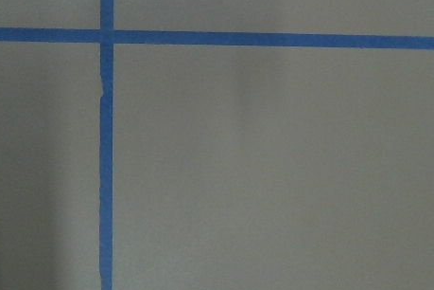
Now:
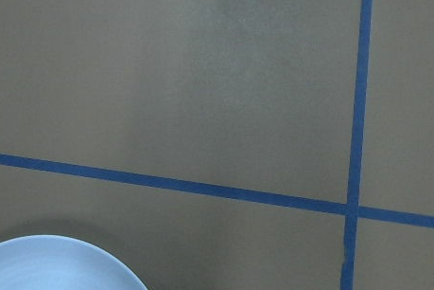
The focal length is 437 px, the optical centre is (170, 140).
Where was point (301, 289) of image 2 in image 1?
[59, 132]
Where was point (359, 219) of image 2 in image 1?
[115, 45]
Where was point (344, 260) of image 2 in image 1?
[104, 93]
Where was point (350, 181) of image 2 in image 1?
[104, 2]
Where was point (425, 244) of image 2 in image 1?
[189, 63]
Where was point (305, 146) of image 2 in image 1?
out of view
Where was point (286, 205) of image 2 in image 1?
[32, 39]
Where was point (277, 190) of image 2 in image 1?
[21, 24]
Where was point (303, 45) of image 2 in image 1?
out of view
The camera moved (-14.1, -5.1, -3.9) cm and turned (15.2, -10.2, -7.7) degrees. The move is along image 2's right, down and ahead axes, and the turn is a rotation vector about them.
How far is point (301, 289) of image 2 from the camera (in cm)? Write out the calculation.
Same point in image 1: (59, 132)
Lens distortion: small
Corrected for the turn = (59, 132) rotated by (-15.2, 10.2, 7.7) degrees = (132, 239)
Disparity in x = 132 - 301 = -169 px
Pixels from centre = 132 - 170 = -38 px
Depth = (focal length * move right - pixels from centre * move ahead) / disparity = (437 * (-14.1) - (-38) * (-3.9)) / (-169) = (-6161.7 - 148.2) / (-169) = -6309.9 / (-169) = 37.3 cm
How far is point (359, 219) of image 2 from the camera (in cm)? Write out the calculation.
Same point in image 1: (115, 45)
Lens distortion: small
Corrected for the turn = (115, 45) rotated by (-15.2, 10.2, 7.7) degrees = (199, 161)
Disparity in x = 199 - 359 = -160 px
Pixels from centre = 199 - 170 = 29 px
Depth = (focal length * move right - pixels from centre * move ahead) / disparity = (437 * (-14.1) - 29 * (-3.9)) / (-160) = (-6161.7 - (-113.1)) / (-160) = -6048.6 / (-160) = 37.8 cm
